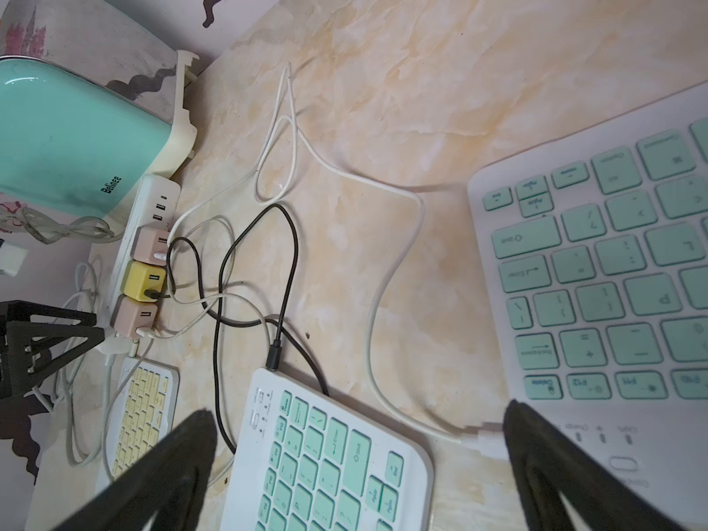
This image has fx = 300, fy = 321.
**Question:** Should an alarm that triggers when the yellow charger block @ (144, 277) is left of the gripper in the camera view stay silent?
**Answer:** no

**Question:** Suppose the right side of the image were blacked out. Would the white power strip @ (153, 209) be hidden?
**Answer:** no

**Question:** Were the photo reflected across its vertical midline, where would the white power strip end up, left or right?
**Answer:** right

